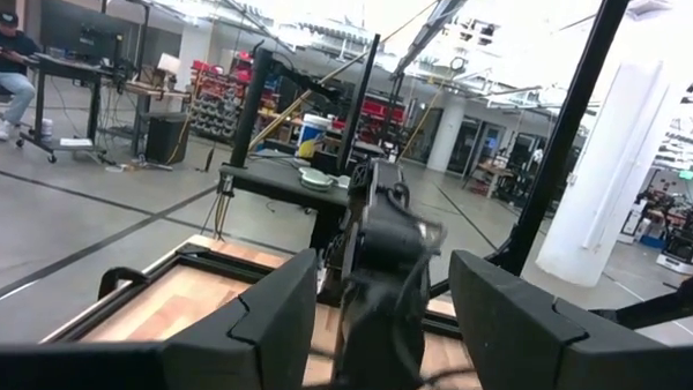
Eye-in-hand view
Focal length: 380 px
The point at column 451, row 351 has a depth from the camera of 2.9 ft.
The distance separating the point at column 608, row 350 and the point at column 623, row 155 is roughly 13.0 ft.
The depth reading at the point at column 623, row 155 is 10.5 ft.
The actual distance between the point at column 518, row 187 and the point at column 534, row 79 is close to 4.6 ft.
